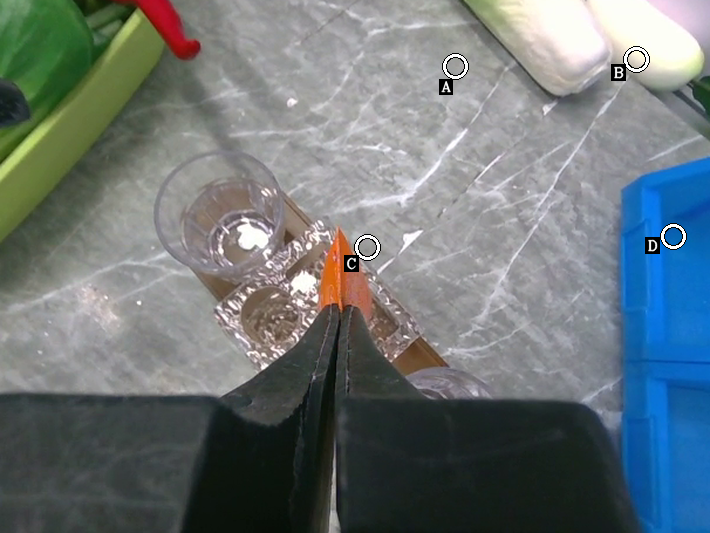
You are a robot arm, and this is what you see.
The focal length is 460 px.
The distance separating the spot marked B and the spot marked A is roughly 17.5 cm.
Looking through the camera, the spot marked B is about 44.1 cm away.
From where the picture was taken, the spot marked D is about 41.8 cm away.
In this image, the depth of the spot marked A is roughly 45.9 cm.
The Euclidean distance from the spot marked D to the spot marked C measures 28.3 cm.
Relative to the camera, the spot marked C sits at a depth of 41.5 cm.
